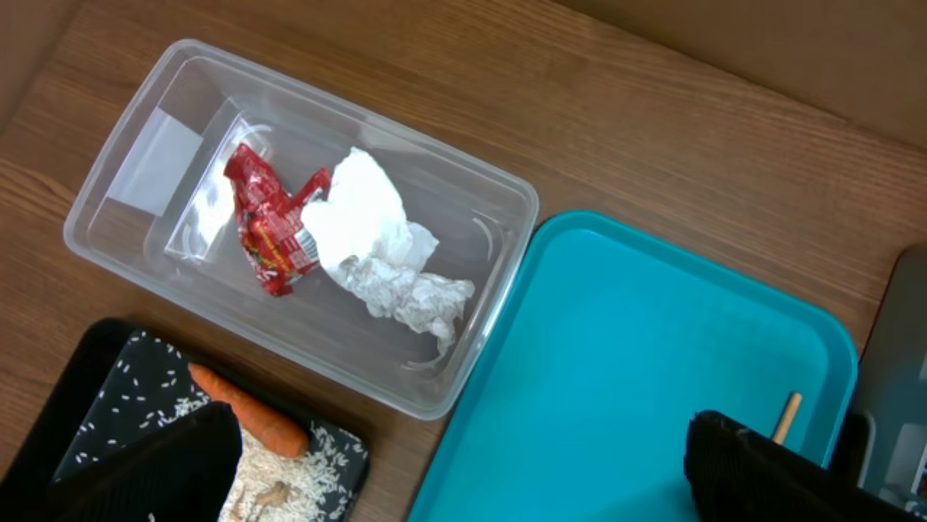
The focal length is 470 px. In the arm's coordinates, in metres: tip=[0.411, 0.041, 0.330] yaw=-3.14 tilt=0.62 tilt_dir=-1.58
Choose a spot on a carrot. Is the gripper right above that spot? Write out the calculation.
Carrot: at (275, 429)
Where the gripper would land: (459, 361)
Error right in the image ≈ -0.155 m
Error up in the image ≈ -0.061 m
Image right, in the arm's axes = (cos(yaw), sin(yaw)) = (cos(-3.14), sin(-3.14)) = (-1.000, -0.002)
Image up, in the arm's axes = (-sin(yaw), cos(yaw)) = (0.002, -1.000)
Move = error right × image right + error up × image up = -0.155 × (-1.000, -0.002) + (-0.061) × (0.002, -1.000) = (0.155, 0.061) m
Target = tip + move = (0.411, 0.041) + (0.155, 0.061) = (0.566, 0.102) m
Length of the move = √(0.155² + 0.061²) = 0.167 m
Lined up (within 0.02 m)? 0.167 ≥ 0.02, so no
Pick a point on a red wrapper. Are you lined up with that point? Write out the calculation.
Red wrapper: at (278, 244)
Where the gripper would land: (459, 361)
Error right in the image ≈ -0.159 m
Error up in the image ≈ 0.097 m
Image right, in the arm's axes = (cos(yaw), sin(yaw)) = (cos(-3.14), sin(-3.14)) = (-1.000, -0.002)
Image up, in the arm's axes = (-sin(yaw), cos(yaw)) = (0.002, -1.000)
Move = error right × image right + error up × image up = -0.159 × (-1.000, -0.002) + 0.097 × (0.002, -1.000) = (0.159, -0.097) m
Target = tip + move = (0.411, 0.041) + (0.159, -0.097) = (0.570, -0.056) m
Length of the move = √(0.159² + (-0.097)²) = 0.186 m
Lined up (within 0.02 m)? 0.186 ≥ 0.02, so no
